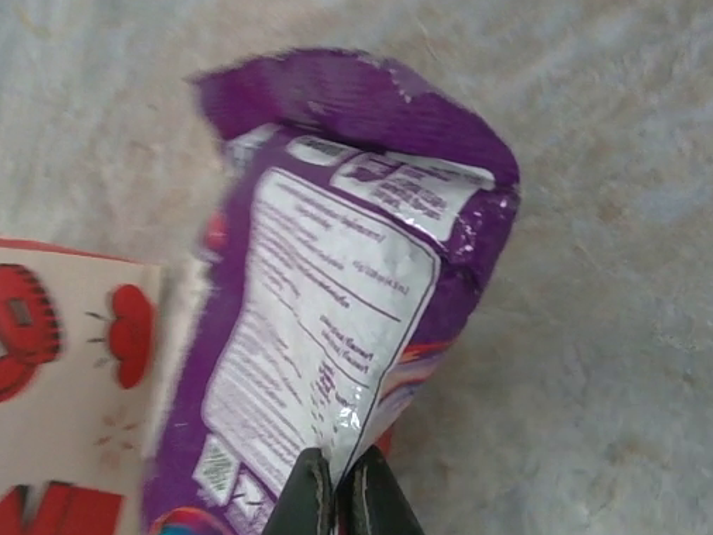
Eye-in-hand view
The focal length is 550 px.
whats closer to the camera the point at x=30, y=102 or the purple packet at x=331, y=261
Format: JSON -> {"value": "purple packet at x=331, y=261"}
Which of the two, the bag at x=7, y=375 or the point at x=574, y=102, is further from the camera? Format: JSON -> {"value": "bag at x=7, y=375"}
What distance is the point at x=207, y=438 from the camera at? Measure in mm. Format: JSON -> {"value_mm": 121}
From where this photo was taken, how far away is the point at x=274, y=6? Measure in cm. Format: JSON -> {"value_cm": 21.5}
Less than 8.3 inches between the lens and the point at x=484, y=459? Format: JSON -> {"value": true}
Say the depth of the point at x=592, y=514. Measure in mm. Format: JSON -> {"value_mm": 115}
